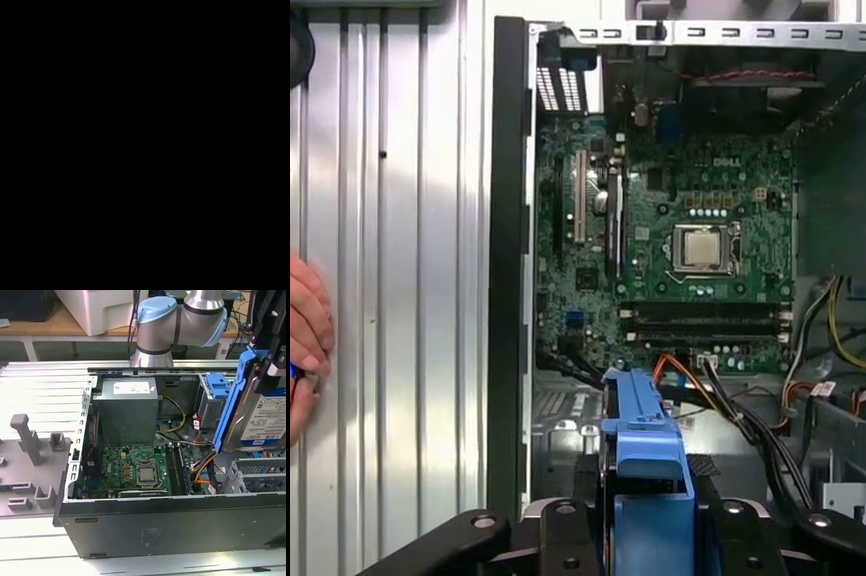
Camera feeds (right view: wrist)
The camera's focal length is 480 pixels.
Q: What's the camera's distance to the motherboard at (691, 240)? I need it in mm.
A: about 448 millimeters
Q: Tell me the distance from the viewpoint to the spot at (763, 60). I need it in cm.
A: about 30.7 centimeters
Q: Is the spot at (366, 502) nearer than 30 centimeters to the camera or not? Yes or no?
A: no
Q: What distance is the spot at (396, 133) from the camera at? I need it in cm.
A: about 49.7 centimeters
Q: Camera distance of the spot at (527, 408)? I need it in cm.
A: about 31.0 centimeters
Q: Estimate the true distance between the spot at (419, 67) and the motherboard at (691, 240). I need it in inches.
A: about 12.9 inches
